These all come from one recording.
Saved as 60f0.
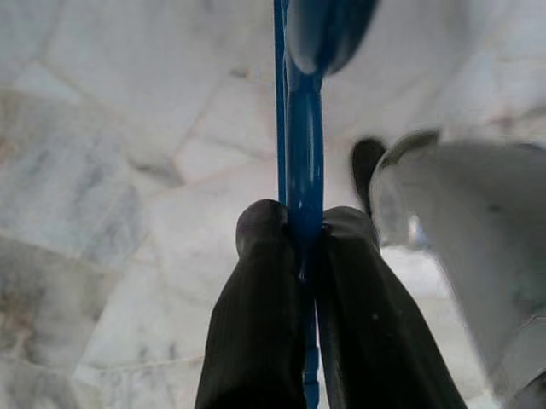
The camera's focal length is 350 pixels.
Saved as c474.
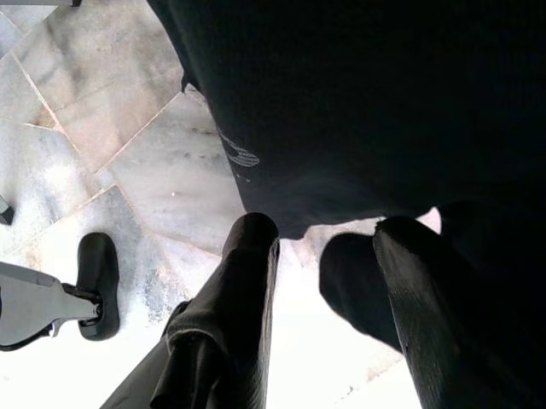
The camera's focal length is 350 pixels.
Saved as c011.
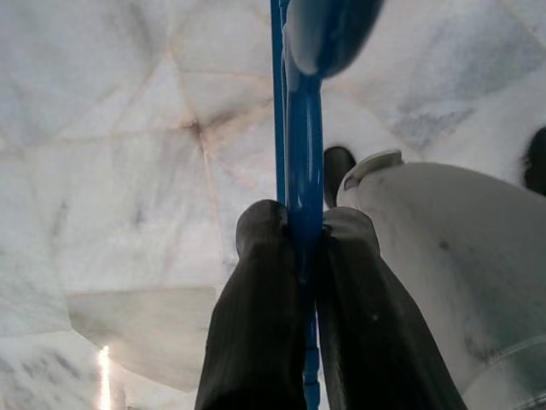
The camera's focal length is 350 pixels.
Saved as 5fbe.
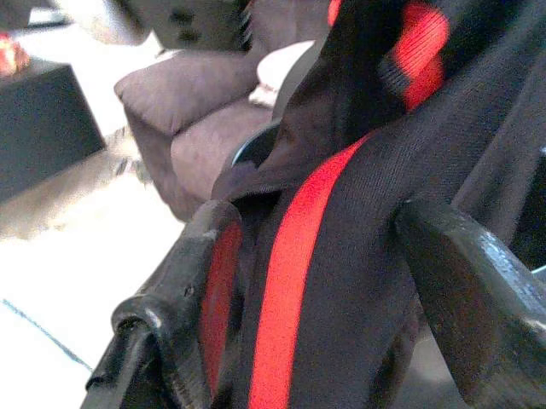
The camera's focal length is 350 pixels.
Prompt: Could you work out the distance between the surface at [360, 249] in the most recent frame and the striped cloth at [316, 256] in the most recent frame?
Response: 13 mm.

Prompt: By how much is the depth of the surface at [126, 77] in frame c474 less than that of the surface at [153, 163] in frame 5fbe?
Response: 374 mm.

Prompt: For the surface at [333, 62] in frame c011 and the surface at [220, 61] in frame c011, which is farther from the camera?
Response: The surface at [220, 61] in frame c011.

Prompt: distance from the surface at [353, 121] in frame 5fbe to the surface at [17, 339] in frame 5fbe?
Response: 1163 mm.

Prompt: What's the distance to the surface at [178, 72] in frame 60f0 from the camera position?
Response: 625 mm.

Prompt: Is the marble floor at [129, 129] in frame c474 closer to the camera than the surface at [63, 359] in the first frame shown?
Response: Yes.

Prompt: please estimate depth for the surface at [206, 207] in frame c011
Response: 654 mm.

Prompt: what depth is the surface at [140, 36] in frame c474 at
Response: 624 mm.

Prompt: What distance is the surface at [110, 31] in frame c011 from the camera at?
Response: 587 mm.

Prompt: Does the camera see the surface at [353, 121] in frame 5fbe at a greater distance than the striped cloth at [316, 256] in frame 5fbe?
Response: Yes.

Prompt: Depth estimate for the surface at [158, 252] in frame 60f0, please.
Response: 707 mm.

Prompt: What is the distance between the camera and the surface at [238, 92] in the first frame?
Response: 614 mm.

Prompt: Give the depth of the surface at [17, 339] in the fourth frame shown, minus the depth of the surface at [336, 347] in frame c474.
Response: 345 mm.

